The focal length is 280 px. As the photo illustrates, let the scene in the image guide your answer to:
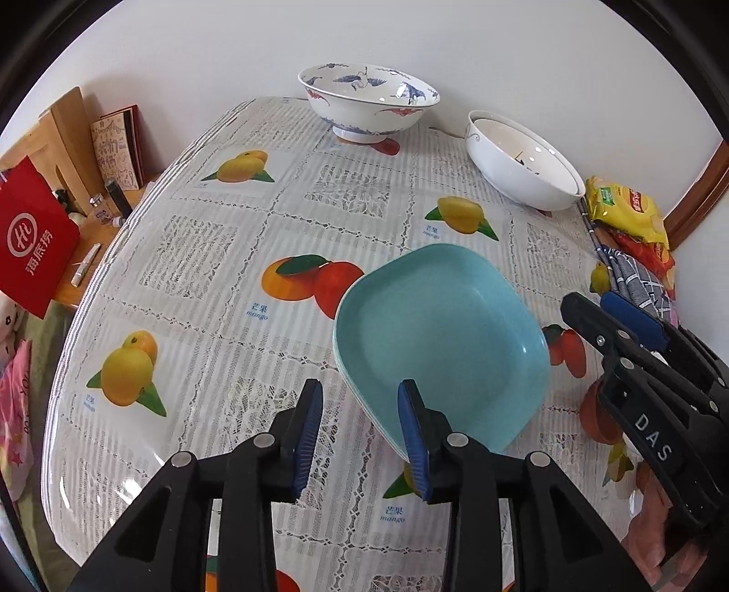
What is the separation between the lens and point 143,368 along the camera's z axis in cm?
16.3

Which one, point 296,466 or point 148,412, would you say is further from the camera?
point 148,412

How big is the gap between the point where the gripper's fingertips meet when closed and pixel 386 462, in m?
0.073

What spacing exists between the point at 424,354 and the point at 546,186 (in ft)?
0.819

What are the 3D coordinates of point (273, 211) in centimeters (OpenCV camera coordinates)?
(-8.0, -9.8, 24.0)

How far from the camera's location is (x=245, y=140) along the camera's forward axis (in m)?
0.287

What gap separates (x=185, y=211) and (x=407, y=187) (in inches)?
9.28

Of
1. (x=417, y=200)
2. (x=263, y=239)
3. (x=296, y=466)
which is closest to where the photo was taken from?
(x=296, y=466)

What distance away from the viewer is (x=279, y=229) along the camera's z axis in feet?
0.760

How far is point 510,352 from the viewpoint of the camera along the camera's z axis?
7.72 inches

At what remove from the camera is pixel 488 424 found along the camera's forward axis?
172 mm

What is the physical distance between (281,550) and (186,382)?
0.133m

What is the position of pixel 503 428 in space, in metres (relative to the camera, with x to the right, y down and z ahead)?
(0.097, 0.076, 0.162)

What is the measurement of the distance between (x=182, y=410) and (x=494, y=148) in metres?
0.389

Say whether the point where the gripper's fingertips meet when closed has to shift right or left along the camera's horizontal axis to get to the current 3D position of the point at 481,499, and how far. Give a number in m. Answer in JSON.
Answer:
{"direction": "right", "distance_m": 0.030}

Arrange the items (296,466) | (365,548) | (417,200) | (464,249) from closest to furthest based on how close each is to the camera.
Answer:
(296,466), (365,548), (464,249), (417,200)

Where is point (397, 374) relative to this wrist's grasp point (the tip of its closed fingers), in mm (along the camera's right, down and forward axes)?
(25, 3, 52)

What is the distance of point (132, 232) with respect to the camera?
0.210 metres

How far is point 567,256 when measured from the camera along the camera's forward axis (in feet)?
0.926

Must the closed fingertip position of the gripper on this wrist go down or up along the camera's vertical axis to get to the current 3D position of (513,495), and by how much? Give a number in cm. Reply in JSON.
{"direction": "down", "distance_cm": 1.8}

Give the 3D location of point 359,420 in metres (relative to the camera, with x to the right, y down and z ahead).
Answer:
(0.000, 0.068, 0.177)

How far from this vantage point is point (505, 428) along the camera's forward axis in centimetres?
16.1

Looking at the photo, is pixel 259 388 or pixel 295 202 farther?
pixel 295 202

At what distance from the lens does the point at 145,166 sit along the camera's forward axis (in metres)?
0.464

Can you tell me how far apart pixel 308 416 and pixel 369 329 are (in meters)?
0.104

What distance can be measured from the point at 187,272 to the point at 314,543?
0.747 feet

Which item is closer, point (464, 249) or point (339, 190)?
point (464, 249)
